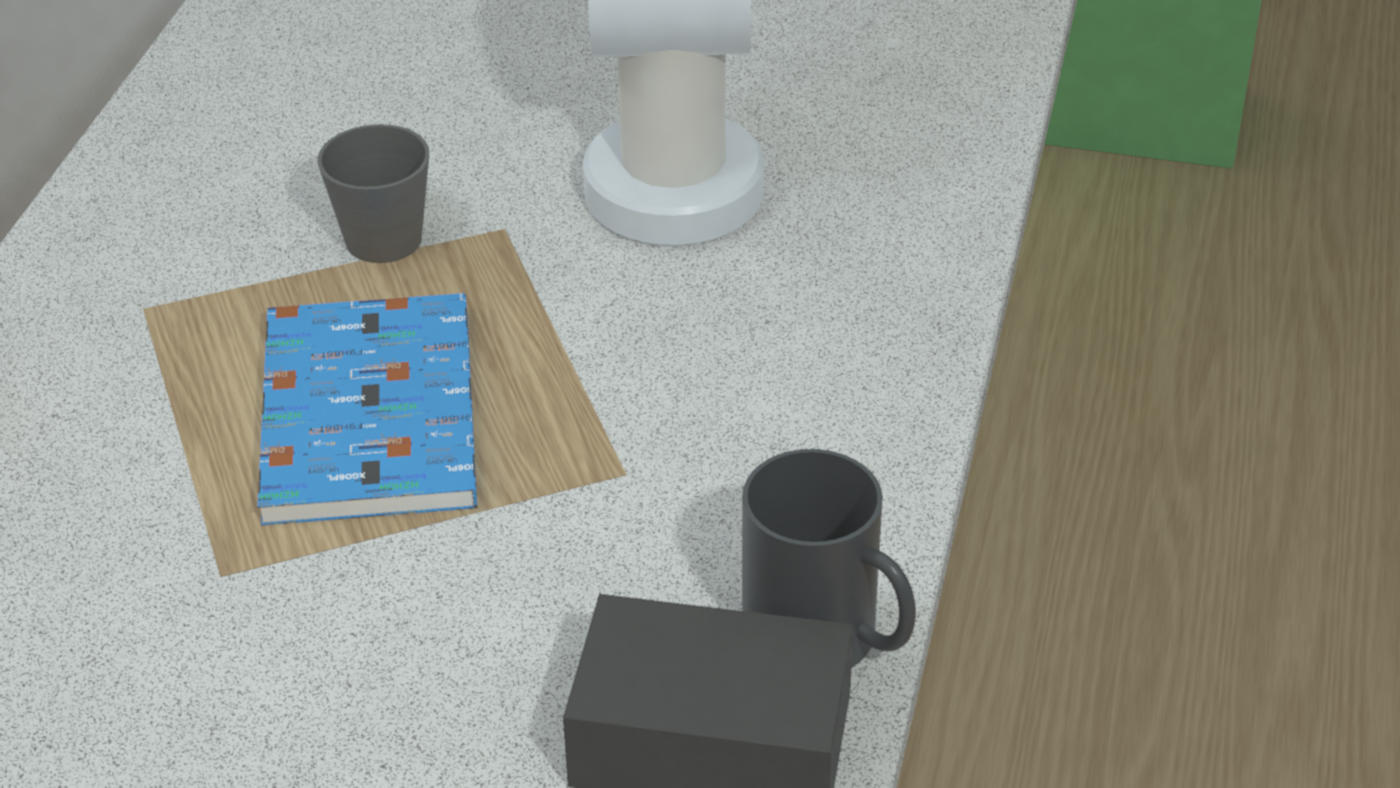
Looking at this photo, what's the depth of the surface at (814, 700)? -> 1.32 metres.
How far into the scene is the surface at (729, 417), counting from the camera? -> 1.59 metres.
Please estimate how far the surface at (814, 295) lies from the box @ (706, 698). -> 0.45 metres.
When you look at this picture and think about how far things are from the camera, which would you say is nearer, the mug @ (826, 569) or the cup @ (377, 189)? -> The mug.
